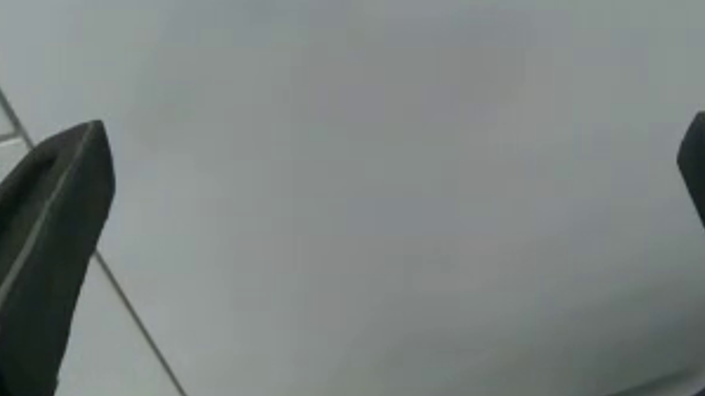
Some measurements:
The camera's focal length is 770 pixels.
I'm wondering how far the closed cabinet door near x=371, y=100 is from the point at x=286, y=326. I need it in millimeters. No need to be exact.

Somewhere around 149 millimeters.

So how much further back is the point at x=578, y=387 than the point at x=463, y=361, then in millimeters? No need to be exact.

Just about 103 millimeters.

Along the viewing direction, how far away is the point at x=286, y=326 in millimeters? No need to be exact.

387 millimeters from the camera.

